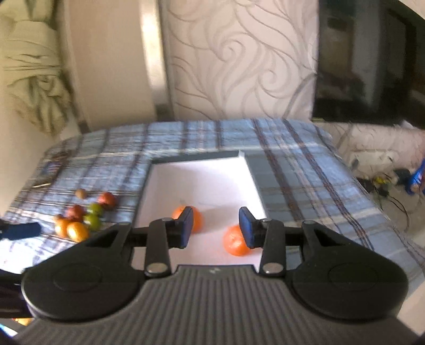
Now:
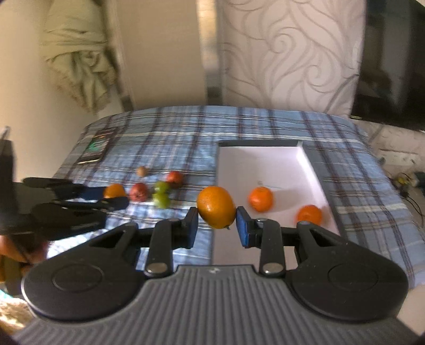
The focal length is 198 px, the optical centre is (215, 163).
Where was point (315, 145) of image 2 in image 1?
[265, 153]
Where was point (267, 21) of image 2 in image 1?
[213, 29]
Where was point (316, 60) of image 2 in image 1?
[269, 64]
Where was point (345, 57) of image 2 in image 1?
[302, 57]
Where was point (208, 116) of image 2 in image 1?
[153, 133]
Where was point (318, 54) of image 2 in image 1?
[271, 57]
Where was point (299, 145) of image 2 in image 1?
[241, 155]
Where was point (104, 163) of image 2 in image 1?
[54, 186]
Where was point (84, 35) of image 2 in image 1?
[40, 59]
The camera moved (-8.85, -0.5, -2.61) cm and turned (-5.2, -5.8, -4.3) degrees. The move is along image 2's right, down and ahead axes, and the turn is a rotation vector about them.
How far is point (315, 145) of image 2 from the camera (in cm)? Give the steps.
Match in image 1: (265, 153)
Lens distortion: too large to triangulate
Estimated depth ~ 43.7 cm
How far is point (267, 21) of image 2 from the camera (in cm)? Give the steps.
Match in image 1: (213, 29)
Lens distortion: too large to triangulate
Estimated depth ~ 49.7 cm
